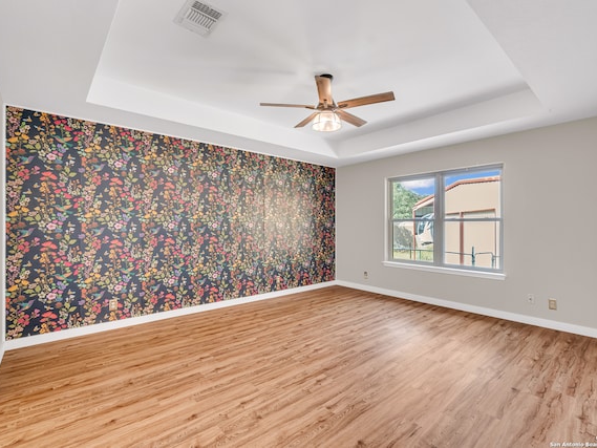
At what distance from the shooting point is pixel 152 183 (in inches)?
153

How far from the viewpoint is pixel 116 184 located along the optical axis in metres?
3.64

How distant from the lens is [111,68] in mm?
2874

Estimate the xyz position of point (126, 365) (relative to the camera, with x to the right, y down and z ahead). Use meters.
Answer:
(-1.48, 1.22, 2.68)

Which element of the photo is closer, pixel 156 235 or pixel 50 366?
pixel 50 366

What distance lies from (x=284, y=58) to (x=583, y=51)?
7.06 feet

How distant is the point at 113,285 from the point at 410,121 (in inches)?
169

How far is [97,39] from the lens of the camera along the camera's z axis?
6.61 feet

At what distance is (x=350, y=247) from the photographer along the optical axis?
19.4ft

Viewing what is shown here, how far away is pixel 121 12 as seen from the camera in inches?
82.1

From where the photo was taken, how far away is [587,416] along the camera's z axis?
1.91 m

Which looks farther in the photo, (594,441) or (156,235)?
(156,235)

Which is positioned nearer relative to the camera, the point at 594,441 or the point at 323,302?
the point at 594,441

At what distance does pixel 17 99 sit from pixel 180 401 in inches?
121

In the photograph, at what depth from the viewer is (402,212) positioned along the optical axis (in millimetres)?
5216

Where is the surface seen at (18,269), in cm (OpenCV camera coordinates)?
(-274, 44, 307)

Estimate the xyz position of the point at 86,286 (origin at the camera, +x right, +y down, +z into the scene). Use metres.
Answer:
(-2.32, 0.69, 3.43)

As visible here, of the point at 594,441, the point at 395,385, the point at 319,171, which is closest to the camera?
the point at 594,441

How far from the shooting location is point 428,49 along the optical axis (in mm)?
2511

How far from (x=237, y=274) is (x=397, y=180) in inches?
121

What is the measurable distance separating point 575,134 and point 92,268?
5.56 m

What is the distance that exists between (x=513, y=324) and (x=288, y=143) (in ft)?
12.3

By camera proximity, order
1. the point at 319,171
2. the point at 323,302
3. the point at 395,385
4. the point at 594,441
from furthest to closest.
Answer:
the point at 319,171 → the point at 323,302 → the point at 395,385 → the point at 594,441
